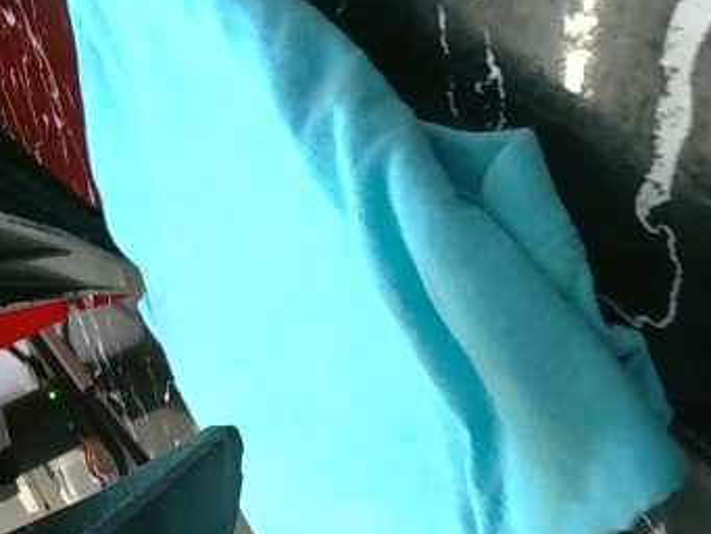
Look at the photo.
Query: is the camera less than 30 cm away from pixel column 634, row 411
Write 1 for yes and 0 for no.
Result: 1
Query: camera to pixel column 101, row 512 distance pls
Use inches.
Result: 4.1 in.
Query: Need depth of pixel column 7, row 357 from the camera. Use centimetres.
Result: 77.6 cm.
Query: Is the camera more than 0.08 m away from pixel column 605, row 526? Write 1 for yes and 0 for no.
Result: 1
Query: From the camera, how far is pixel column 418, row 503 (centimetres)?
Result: 18.2 cm.
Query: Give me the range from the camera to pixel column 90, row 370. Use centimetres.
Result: 63.0 cm.
